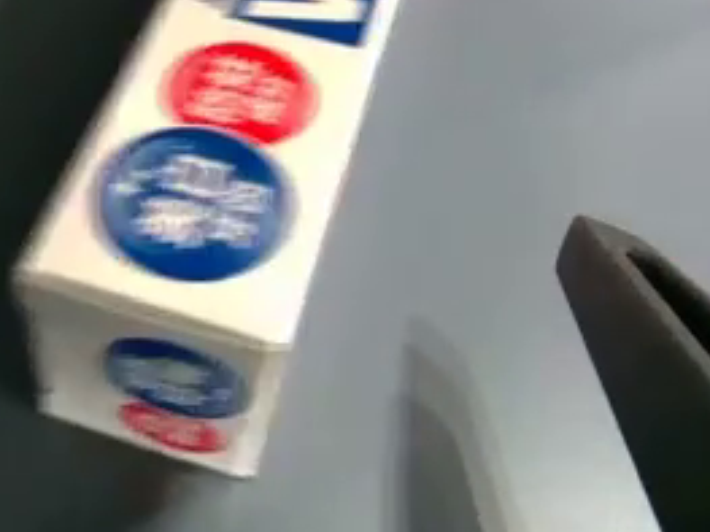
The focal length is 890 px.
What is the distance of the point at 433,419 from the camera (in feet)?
0.52

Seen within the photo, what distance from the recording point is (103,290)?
0.373 ft

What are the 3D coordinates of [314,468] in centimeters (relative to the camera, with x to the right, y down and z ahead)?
(-0.7, 3.5, 15.0)

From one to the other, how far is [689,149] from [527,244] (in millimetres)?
44

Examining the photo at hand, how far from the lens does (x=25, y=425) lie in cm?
14.6

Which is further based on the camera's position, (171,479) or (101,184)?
(171,479)

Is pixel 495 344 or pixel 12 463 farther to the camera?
pixel 495 344

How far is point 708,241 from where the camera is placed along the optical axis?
186mm

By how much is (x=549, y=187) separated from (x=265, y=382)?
9.1 cm

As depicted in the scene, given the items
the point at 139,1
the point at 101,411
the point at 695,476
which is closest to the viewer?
the point at 695,476

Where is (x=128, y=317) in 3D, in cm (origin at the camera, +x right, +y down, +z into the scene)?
(-3.0, 0.7, 11.4)

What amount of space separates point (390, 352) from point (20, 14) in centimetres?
12.9

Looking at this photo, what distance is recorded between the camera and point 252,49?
144mm

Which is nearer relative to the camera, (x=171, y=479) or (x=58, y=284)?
(x=58, y=284)

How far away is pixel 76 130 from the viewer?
0.19 m

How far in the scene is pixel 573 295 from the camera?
0.14 metres

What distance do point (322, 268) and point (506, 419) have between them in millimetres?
43

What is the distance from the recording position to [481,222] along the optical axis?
0.18 metres

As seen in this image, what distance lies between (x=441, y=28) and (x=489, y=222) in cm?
5.9

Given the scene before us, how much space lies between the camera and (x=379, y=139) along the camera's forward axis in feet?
0.64

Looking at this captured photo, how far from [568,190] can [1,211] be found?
116mm

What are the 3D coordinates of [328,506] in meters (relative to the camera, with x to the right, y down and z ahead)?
(-0.005, 0.040, 0.146)

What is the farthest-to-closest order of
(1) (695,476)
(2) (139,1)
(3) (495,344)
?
(2) (139,1) > (3) (495,344) > (1) (695,476)
